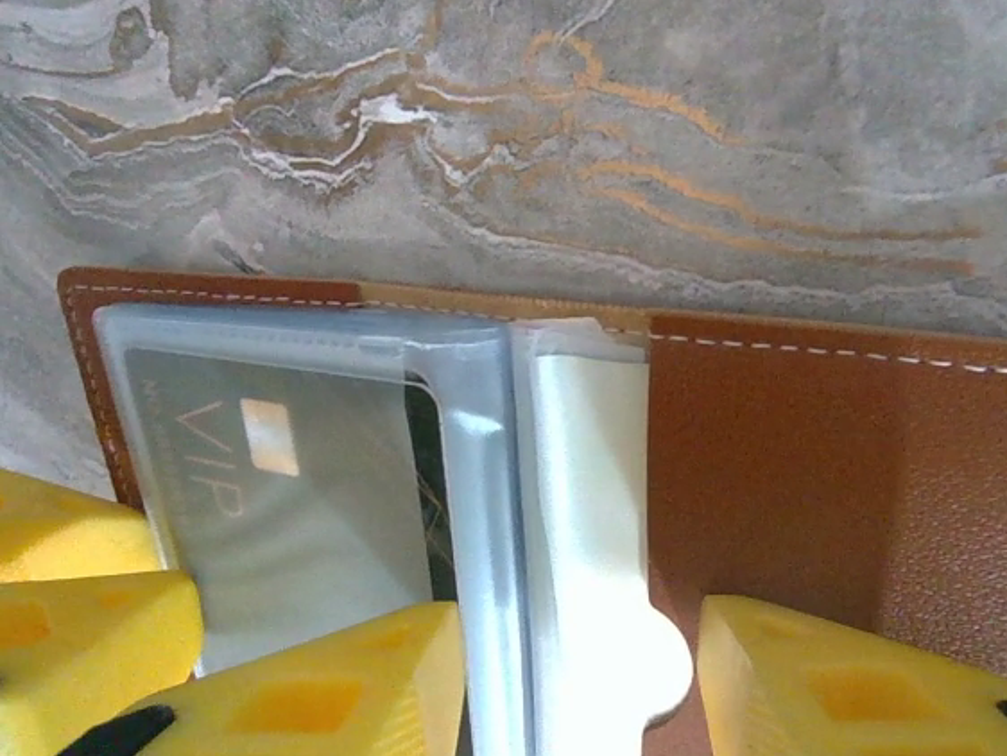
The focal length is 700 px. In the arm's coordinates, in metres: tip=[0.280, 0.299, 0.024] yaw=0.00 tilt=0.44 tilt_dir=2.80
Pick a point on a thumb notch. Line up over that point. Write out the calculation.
Thumb notch: at (663, 667)
Where the gripper would land: (587, 626)
Offset right in the picture: about 0.009 m
Offset up in the picture: about -0.007 m
Picture right, in the arm's axes = (cos(yaw), sin(yaw)) = (cos(0.00), sin(0.00)) = (1.000, 0.000)
Picture up, in the arm's axes = (-sin(yaw), cos(yaw)) = (0.000, 1.000)
Move = offset right * picture right + offset up * picture up = 0.009 * (1.000, 0.000) + (-0.007) * (0.000, 1.000) = (0.009, -0.007) m
Target = tip + move = (0.280, 0.299) + (0.009, -0.007) = (0.289, 0.292) m
Length of the move = sqrt(0.009^2 + (-0.007)^2) = 0.011 m
Lined up before the move (within 0.02 m)? 0.011 < 0.02, so yes
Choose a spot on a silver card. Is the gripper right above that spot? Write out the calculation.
Silver card: at (287, 491)
Where the gripper would land: (587, 626)
Offset right in the picture: about -0.041 m
Offset up in the picture: about 0.017 m
Picture right, in the arm's axes = (cos(yaw), sin(yaw)) = (cos(0.00), sin(0.00)) = (1.000, 0.000)
Picture up, in the arm's axes = (-sin(yaw), cos(yaw)) = (0.000, 1.000)
Move = offset right * picture right + offset up * picture up = -0.041 * (1.000, 0.000) + 0.017 * (0.000, 1.000) = (-0.041, 0.017) m
Target = tip + move = (0.280, 0.299) + (-0.041, 0.017) = (0.239, 0.316) m
Length of the move = sqrt((-0.041)^2 + 0.017^2) = 0.044 m
Lined up (within 0.02 m)? 0.044 >= 0.02, so no
